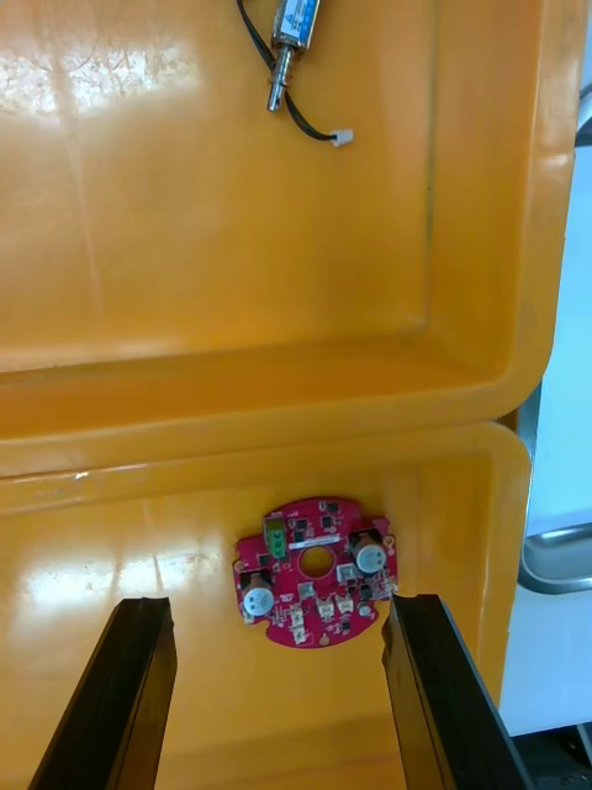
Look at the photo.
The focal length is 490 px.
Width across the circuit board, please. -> Somewhere near 9.1 centimeters.
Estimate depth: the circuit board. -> 27.1 centimeters.
